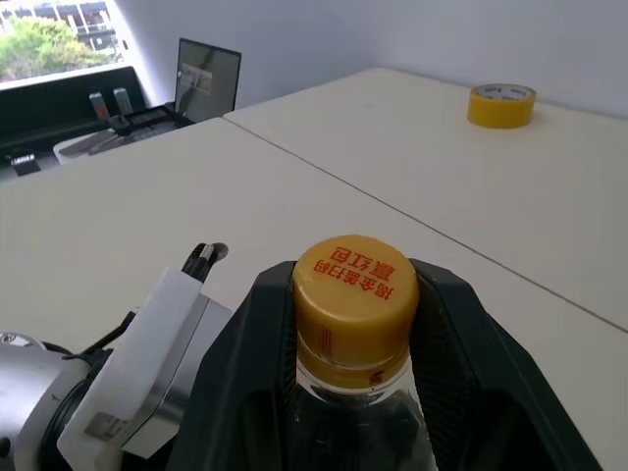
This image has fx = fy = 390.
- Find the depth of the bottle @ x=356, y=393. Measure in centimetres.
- 8.8 cm.
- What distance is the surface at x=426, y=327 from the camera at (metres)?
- 0.078 m.
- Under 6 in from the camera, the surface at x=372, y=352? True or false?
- True.
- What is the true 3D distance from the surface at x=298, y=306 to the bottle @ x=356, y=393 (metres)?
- 0.026 m.
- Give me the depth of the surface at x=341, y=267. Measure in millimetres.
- 85 mm.
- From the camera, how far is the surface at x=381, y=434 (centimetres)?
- 9.6 cm.
